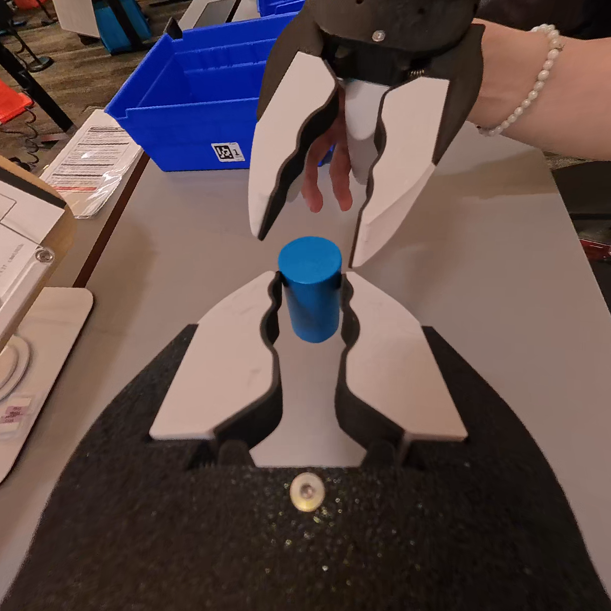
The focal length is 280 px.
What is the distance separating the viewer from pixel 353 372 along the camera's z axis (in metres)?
0.076

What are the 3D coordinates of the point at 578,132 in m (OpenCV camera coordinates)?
(0.239, -0.152, 0.240)

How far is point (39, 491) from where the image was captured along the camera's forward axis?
0.272m

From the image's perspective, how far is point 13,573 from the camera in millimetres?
246

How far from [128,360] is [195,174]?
29.6cm

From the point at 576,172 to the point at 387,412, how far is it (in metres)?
0.489

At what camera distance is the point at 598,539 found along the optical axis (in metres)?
0.192

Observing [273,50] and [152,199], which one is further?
[152,199]

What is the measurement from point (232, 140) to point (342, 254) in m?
0.222

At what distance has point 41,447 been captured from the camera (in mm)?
291

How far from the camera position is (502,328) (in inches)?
10.29

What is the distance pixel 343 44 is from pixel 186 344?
156 mm

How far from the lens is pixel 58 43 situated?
2.952 meters

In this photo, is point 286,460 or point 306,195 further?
point 286,460

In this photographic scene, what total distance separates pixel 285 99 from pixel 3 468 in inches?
16.17

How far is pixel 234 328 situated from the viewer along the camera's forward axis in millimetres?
91

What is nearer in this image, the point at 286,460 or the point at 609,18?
the point at 286,460

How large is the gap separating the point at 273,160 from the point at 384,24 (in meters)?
0.081

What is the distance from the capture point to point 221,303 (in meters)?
0.103

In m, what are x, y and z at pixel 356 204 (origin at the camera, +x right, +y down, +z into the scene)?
(0.066, -0.130, 0.358)

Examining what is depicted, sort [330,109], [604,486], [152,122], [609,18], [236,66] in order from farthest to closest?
[609,18] → [236,66] → [152,122] → [604,486] → [330,109]

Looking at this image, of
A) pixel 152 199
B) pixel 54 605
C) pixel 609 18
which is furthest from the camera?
pixel 609 18

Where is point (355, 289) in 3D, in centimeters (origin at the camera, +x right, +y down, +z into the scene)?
(2.0, -0.6, 11.0)
